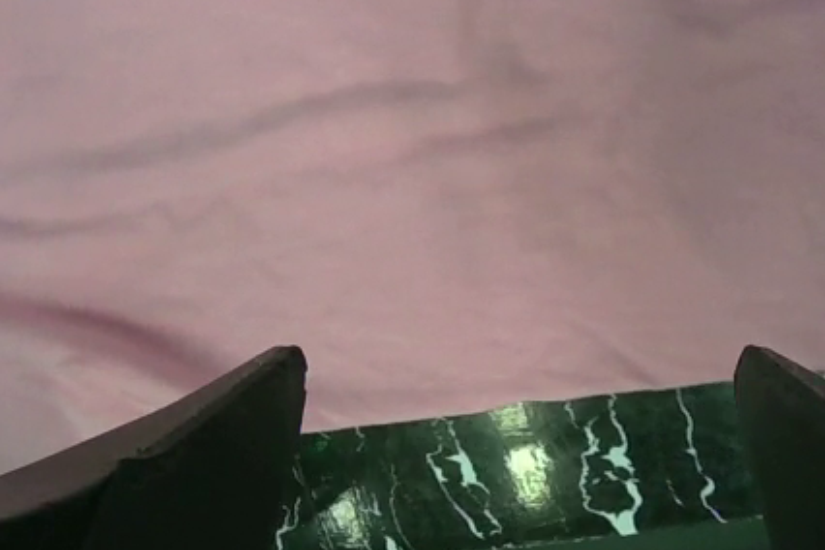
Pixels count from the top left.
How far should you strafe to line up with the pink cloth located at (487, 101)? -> Left: 0.5 inches.
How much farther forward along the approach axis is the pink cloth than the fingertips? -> 5.7 inches.
